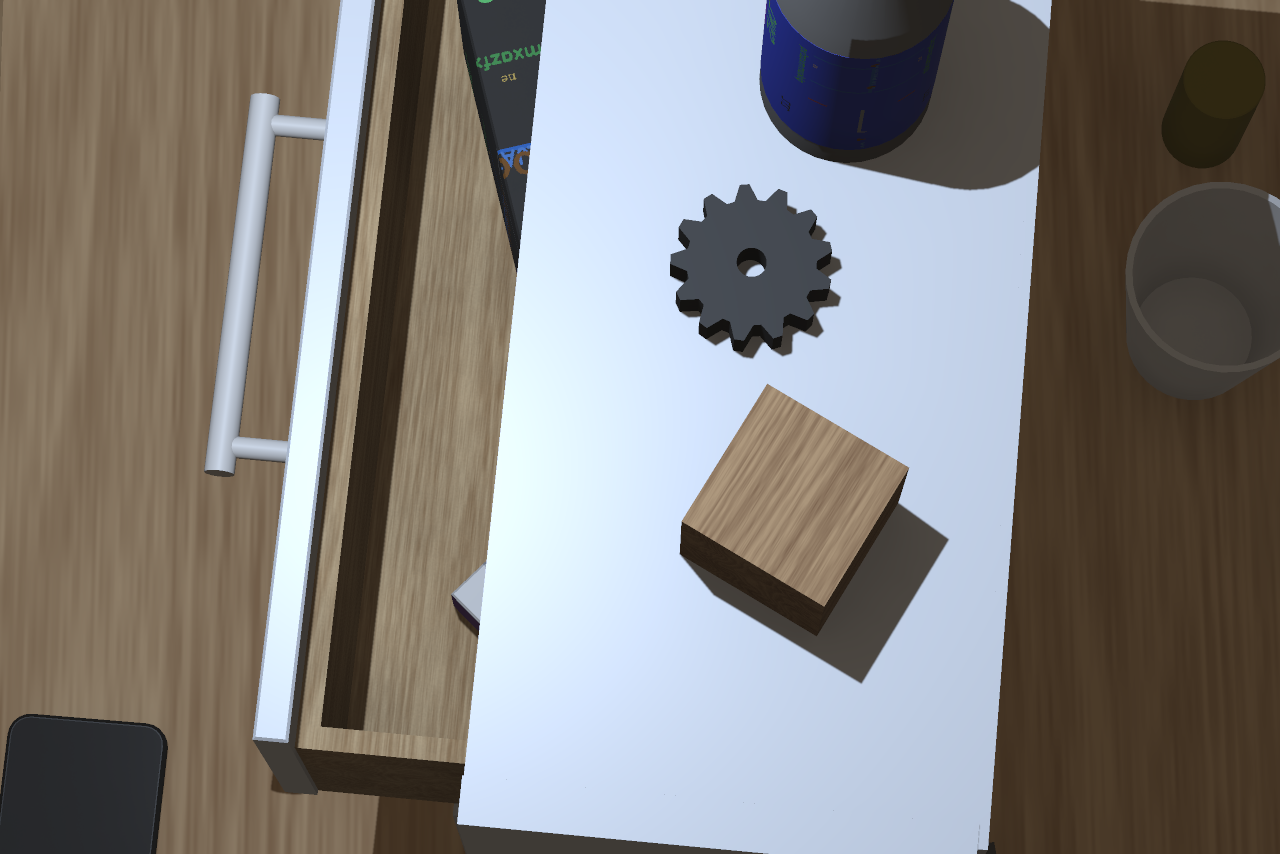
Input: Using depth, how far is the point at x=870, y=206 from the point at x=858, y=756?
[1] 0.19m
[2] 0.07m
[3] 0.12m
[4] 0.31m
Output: [1]
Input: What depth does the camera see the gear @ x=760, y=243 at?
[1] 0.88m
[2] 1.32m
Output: [2]
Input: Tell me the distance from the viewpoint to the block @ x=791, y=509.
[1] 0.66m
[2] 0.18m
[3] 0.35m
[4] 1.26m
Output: [4]
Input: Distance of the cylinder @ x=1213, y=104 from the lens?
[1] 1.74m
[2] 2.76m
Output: [1]
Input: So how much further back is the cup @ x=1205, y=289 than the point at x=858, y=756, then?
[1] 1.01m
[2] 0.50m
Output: [2]
